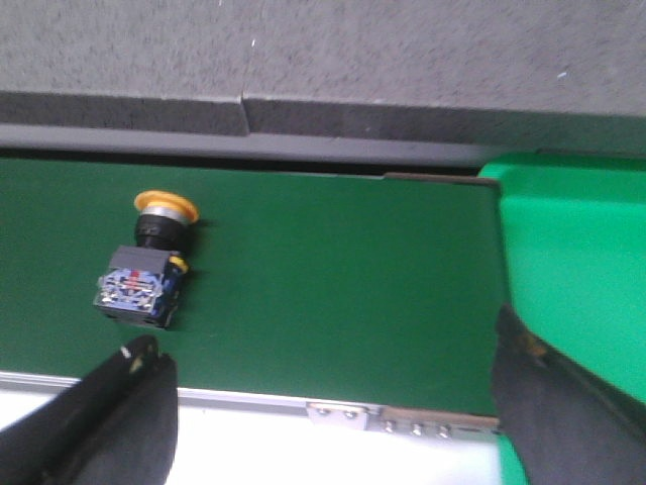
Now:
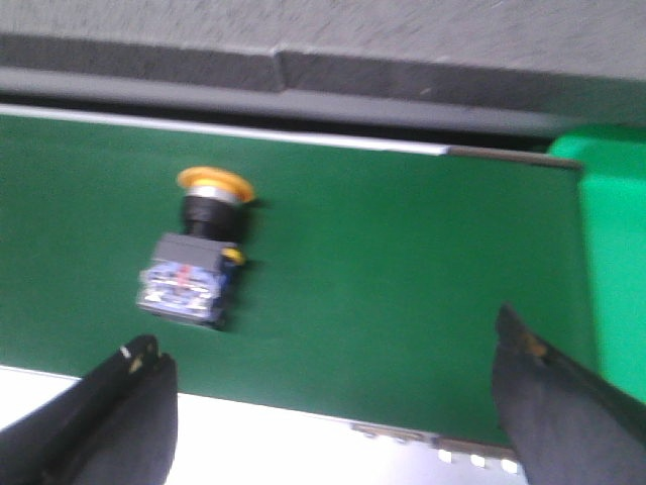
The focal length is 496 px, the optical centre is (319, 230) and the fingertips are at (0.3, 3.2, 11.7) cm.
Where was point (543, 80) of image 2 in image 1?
[463, 115]
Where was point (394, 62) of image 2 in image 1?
[340, 104]
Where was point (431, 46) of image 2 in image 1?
[369, 92]
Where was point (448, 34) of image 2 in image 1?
[383, 82]
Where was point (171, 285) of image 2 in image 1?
[122, 287]
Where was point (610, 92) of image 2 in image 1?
[519, 122]
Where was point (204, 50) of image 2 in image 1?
[181, 99]
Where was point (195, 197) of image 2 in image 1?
[147, 215]
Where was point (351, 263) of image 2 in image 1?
[290, 269]
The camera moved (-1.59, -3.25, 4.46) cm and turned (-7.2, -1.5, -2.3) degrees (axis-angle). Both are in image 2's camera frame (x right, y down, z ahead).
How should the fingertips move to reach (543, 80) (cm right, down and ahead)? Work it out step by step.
In image 1: (463, 115)
Lens distortion: small
Corrected for the turn = (463, 115) rotated by (7.2, 1.5, 2.3) degrees = (489, 52)
Parallax in x = 489 - 543 = -54 px
Pixels from centre = 489 - 319 = 170 px
Depth = (focal length * move right - pixels from centre * move ahead) / parallax = (496 * (-1.59) - 170 * 4.46) / (-54) = (-788.64 - 758.2) / (-54) = -1546.84 / (-54) = 28.6 cm
Right of the camera ~ 12.8 cm
Down from the camera ~ -8.6 cm
From the fingertips = (right, down, depth) - fingertips = (12.8, -8.6, 28.6) - (0.3, 3.2, 11.7) = (12.5, -11.8, 16.9) cm
If I closed now, would that point be between the fingertips? no
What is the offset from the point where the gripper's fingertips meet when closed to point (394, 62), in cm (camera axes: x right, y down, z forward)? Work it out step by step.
In image 1: (340, 104)
Lens distortion: small
Corrected for the turn = (340, 104) rotated by (7.2, 1.5, 2.3) degrees = (361, 36)
Parallax in x = 361 - 394 = -33 px
Pixels from centre = 361 - 319 = 42 px
Depth = (focal length * move right - pixels from centre * move ahead) / parallax = (496 * (-1.59) - 42 * 4.46) / (-33) = (-788.64 - 187.32) / (-33) = -975.96 / (-33) = 29.6 cm
Right of the camera = (x - centre x) * depth / focal length = (394 - 319) * 29.6 / 496 = 4.5 cm
Down from the camera = (y - centre y) * depth / focal length = (62 - 230) * 29.6 / 496 = -10.0 cm
From the fingertips = (right, down, depth) - fingertips = (4.5, -10.0, 29.6) - (0.3, 3.2, 11.7) = (4.2, -13.2, 17.9) cm
If I closed now, would that point be between the fingertips? no
